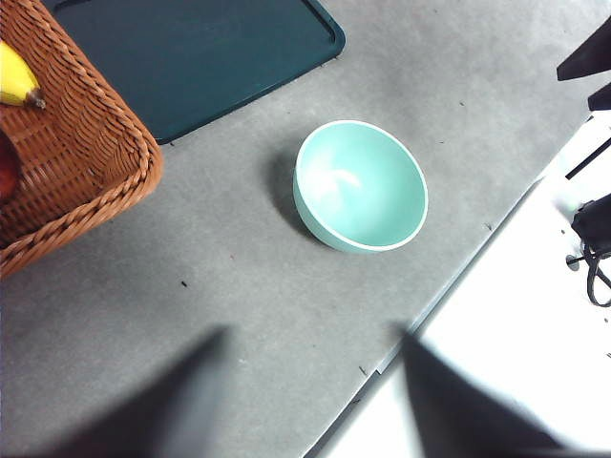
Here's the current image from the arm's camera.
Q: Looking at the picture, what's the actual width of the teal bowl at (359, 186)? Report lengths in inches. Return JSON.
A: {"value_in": 4.6}
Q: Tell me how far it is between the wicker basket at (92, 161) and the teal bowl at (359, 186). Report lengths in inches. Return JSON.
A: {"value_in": 9.0}
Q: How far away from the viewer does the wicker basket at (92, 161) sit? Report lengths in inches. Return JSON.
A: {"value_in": 12.7}
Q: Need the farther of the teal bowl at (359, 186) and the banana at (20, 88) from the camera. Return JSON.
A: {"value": "teal bowl"}
